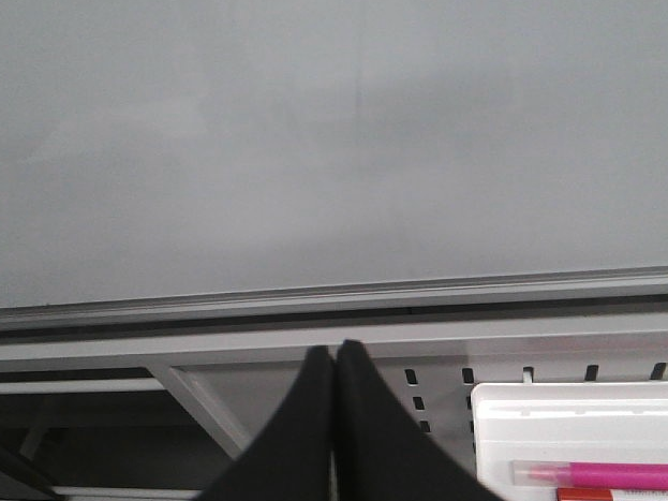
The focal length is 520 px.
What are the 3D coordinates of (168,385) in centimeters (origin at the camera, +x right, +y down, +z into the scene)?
(-12.6, 10.3, 40.8)

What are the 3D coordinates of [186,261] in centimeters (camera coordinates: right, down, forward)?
(-8.5, 0.6, 30.2)

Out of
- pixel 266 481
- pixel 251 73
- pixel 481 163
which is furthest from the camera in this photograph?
pixel 481 163

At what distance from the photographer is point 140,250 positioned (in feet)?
0.977

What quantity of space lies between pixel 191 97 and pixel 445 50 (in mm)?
106

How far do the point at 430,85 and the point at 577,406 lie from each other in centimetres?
26.4

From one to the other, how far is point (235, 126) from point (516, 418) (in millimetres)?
275

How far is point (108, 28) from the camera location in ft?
0.665

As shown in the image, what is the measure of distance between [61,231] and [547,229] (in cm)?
25.5

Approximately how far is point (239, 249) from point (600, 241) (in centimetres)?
18.6

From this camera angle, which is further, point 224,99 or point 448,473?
point 224,99

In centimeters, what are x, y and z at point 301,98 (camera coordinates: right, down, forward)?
(-1.3, -6.3, 21.7)

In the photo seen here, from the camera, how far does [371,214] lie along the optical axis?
0.857 ft

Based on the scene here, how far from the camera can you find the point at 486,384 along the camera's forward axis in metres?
0.375

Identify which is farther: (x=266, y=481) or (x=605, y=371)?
(x=605, y=371)

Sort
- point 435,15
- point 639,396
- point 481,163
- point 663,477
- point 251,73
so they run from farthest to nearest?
point 639,396 > point 663,477 > point 481,163 > point 251,73 > point 435,15

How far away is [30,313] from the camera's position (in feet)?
1.148

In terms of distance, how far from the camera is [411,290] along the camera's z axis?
0.986ft

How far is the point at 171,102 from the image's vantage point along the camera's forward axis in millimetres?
225

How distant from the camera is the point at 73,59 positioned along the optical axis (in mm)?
214

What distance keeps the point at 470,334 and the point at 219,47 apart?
8.72 inches

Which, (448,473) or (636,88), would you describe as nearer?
(448,473)

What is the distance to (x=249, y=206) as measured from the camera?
0.872 feet
